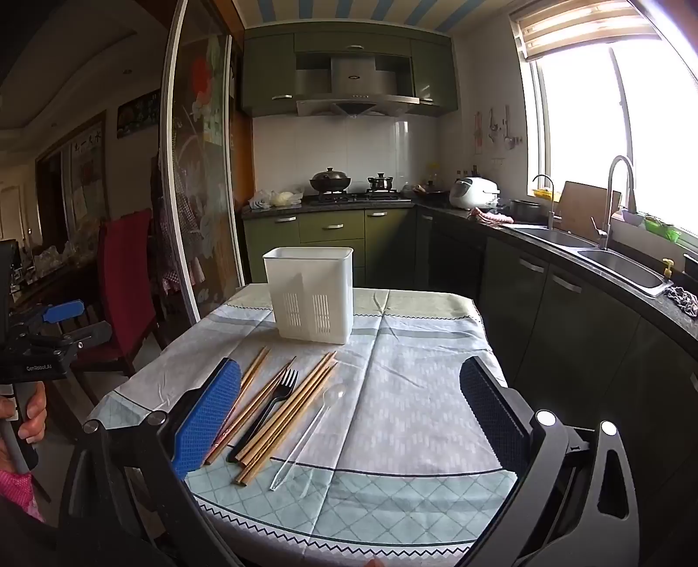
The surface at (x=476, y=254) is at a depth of 119 cm.
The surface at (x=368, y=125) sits 209 cm from the camera.
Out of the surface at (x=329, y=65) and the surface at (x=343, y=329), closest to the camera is the surface at (x=343, y=329).
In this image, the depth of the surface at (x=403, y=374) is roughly 38 cm.
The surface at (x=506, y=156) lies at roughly 145 cm from the camera.
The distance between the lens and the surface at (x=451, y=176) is 206 cm.
